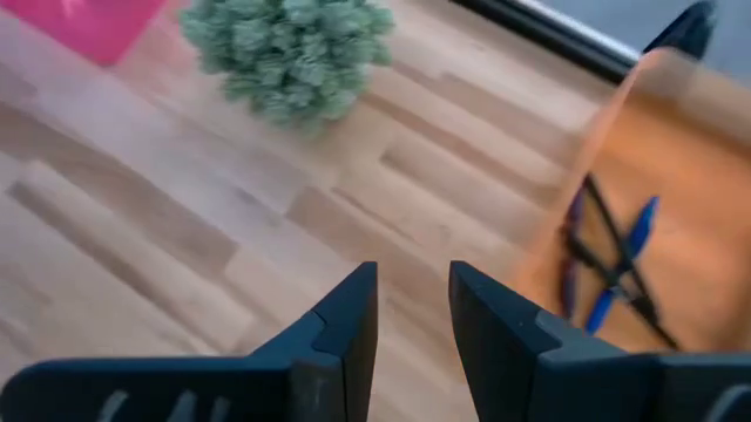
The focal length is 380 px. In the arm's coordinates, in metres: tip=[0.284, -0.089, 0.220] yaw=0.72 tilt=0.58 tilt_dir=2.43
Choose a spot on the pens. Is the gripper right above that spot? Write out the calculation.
Pens: pixel (613, 278)
Spot straight below the gripper: (419, 289)
Offset right in the image ~ 0.158 m
Offset up in the image ~ 0.009 m
Image right, in the arm's axes = (cos(yaw), sin(yaw)) = (cos(0.72), sin(0.72)) = (0.752, 0.659)
Image up, in the arm's axes = (-sin(yaw), cos(yaw)) = (-0.659, 0.752)
Move = offset right * image right + offset up * image up = 0.158 * (0.752, 0.659) + 0.009 * (-0.659, 0.752) = (0.113, 0.111) m
Target = tip + move = (0.284, -0.089) + (0.113, 0.111) = (0.397, 0.022) m
Length of the move = sqrt(0.113**2 + 0.111**2) = 0.158 m
Lined up (within 0.02 m)? 0.158 >= 0.02, so no
